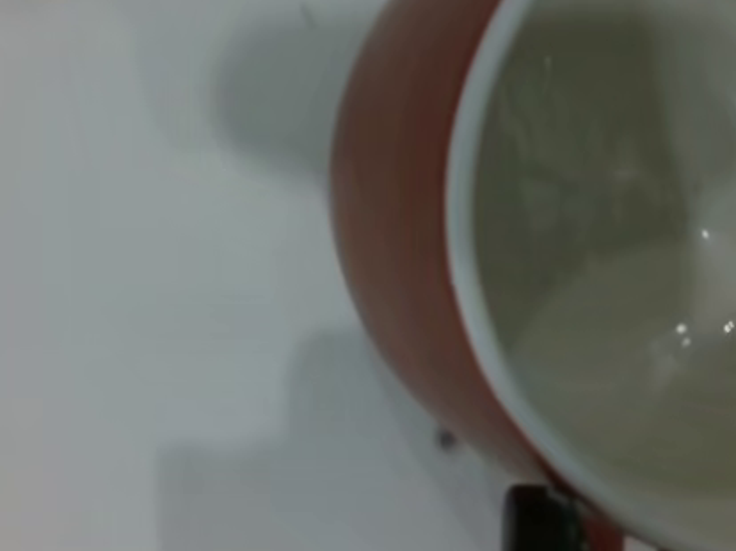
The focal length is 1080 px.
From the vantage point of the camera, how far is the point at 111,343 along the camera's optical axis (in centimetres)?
19.7

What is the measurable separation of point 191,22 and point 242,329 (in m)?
0.056

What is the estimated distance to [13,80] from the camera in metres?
0.190

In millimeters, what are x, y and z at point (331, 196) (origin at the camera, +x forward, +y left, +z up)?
(192, 6, 14)

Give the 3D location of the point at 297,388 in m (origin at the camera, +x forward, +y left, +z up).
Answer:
(0.201, 0.013, -0.021)

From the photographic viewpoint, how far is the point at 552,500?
0.120 m

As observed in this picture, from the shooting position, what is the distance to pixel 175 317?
7.78 inches

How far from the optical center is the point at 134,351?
0.649ft

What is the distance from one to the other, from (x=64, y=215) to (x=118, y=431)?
1.59 inches

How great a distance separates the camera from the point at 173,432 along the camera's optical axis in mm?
200

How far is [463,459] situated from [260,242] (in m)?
0.056

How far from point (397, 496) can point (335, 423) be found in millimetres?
18

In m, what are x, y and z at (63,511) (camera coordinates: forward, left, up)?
(0.200, 0.056, -0.043)

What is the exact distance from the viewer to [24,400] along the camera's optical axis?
0.647 ft

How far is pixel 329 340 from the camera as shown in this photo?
0.200 m

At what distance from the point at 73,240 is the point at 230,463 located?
0.050 metres

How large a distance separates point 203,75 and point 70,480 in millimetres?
78

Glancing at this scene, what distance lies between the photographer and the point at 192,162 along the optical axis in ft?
0.638
